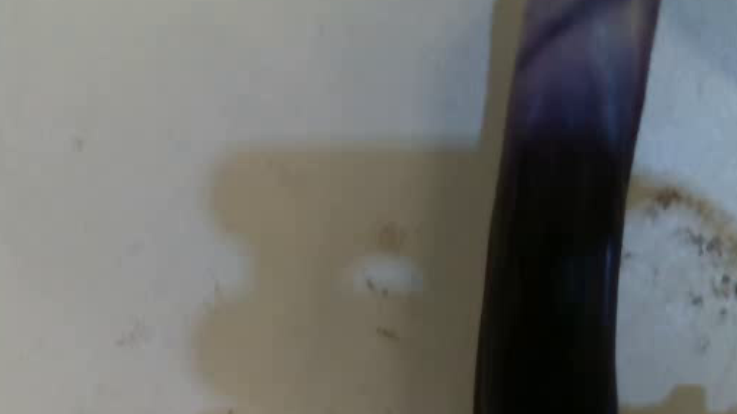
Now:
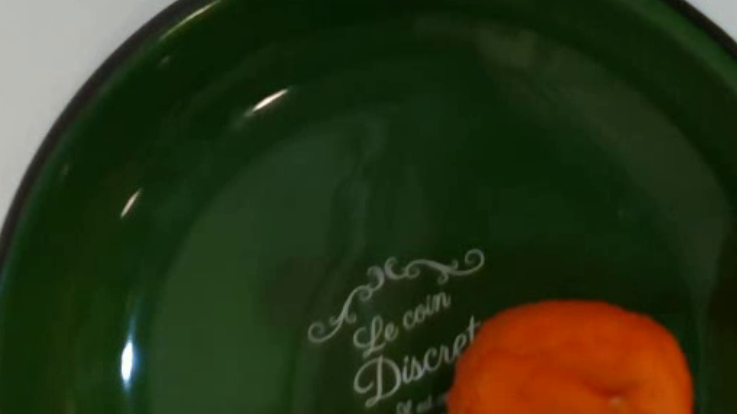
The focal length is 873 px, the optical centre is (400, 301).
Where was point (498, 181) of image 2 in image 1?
out of view
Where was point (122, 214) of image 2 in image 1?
out of view
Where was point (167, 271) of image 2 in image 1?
out of view
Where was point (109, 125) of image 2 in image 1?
out of view
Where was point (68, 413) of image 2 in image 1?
out of view
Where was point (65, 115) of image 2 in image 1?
out of view
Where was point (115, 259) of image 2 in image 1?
out of view
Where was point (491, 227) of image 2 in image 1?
out of view
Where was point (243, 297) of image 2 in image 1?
out of view
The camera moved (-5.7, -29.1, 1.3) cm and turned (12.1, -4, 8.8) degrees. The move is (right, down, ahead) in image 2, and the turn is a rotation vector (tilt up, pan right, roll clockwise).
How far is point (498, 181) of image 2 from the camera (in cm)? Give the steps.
In image 1: out of view, so can't triangulate
Depth by eye ≈ 24.1 cm
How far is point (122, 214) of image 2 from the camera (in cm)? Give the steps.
In image 1: out of view, so can't triangulate
Depth by eye ≈ 24.8 cm
